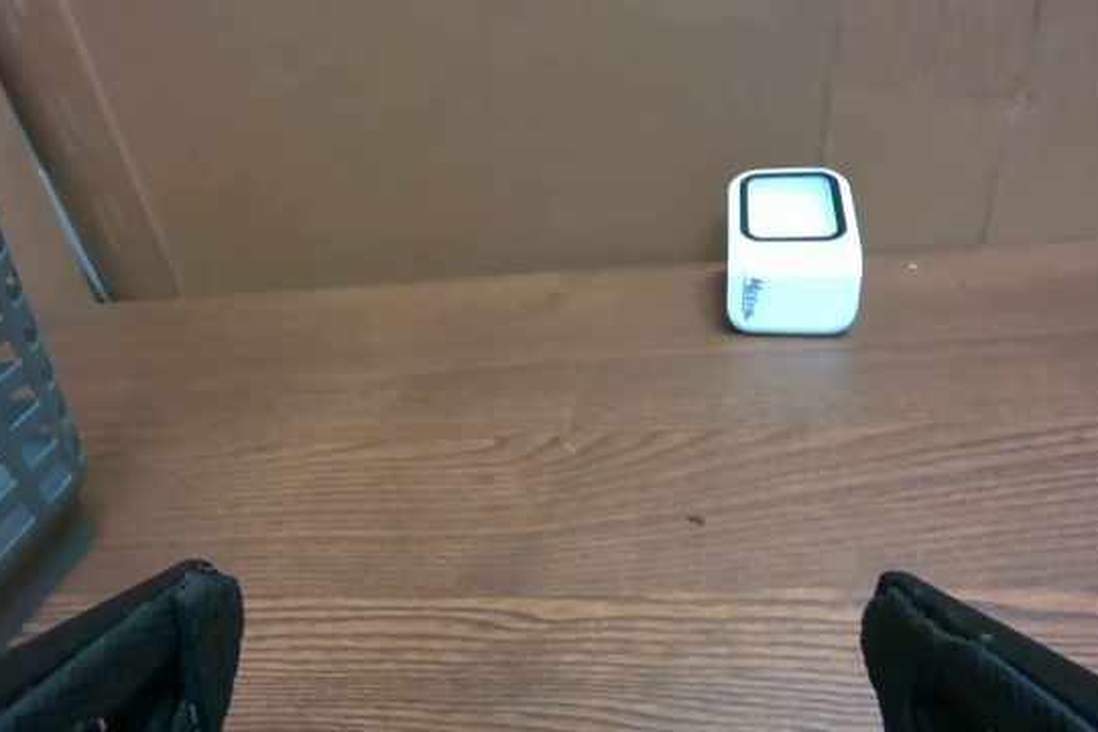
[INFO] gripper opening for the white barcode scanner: 8.8 cm
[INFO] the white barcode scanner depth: 47.7 cm
